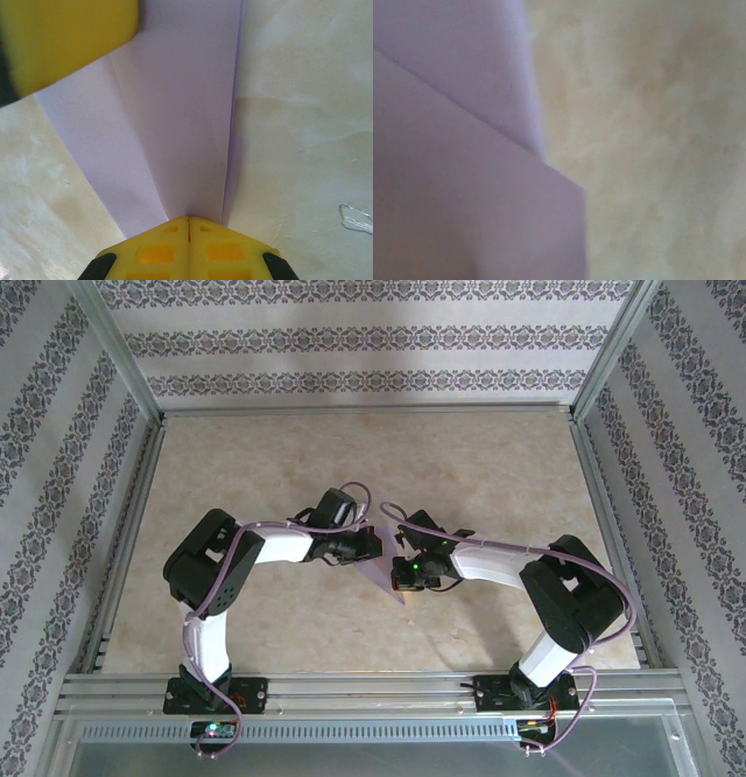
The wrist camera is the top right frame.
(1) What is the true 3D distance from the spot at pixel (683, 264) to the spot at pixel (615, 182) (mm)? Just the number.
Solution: 63
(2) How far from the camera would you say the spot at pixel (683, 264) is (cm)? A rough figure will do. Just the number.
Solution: 19
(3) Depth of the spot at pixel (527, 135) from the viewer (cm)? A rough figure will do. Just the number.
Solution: 11
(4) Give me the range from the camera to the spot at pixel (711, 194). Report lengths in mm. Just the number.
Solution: 203
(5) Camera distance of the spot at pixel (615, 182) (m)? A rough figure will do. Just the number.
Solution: 0.15
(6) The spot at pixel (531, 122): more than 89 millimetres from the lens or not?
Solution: Yes.
